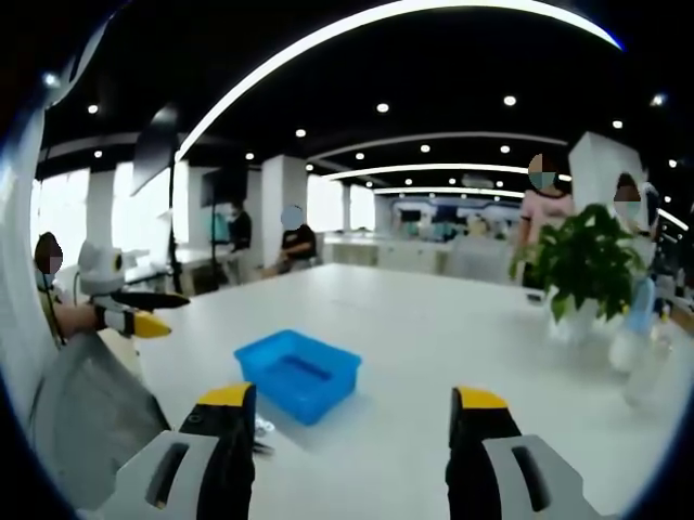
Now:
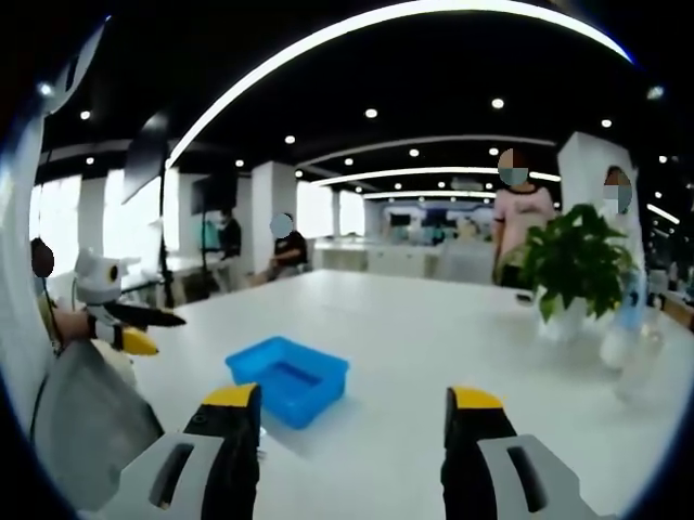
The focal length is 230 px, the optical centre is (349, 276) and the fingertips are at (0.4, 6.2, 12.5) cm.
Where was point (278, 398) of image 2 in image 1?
[288, 392]
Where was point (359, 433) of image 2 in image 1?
[368, 430]
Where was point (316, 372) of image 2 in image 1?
[327, 366]
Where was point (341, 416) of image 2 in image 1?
[350, 412]
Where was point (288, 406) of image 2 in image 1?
[300, 401]
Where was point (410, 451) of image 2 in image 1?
[417, 449]
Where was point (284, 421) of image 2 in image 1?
[294, 417]
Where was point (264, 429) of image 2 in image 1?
[270, 425]
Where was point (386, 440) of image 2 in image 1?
[395, 437]
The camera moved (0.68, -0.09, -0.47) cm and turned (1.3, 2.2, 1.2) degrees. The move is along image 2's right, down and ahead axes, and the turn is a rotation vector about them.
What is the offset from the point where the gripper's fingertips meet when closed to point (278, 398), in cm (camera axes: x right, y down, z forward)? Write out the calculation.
Match in image 1: (288, 392)
Lens distortion: too large to triangulate
Estimated depth ~ 24.6 cm
Right of the camera ~ -8.9 cm
Down from the camera ~ 15.1 cm
Offset = (right, down, depth) - fingertips = (-8.9, 15.1, 24.6) - (0.4, 6.2, 12.5) = (-9.3, 8.9, 12.1) cm
Is that point where the fingertips would close? no
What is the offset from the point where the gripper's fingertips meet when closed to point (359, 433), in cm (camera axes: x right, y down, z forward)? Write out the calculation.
Match in image 1: (368, 430)
Lens distortion: too large to triangulate
Estimated depth ~ 24.2 cm
Right of the camera ~ 1.2 cm
Down from the camera ~ 20.0 cm
Offset = (right, down, depth) - fingertips = (1.2, 20.0, 24.2) - (0.4, 6.2, 12.5) = (0.8, 13.8, 11.7) cm
Is that point where the fingertips would close? no
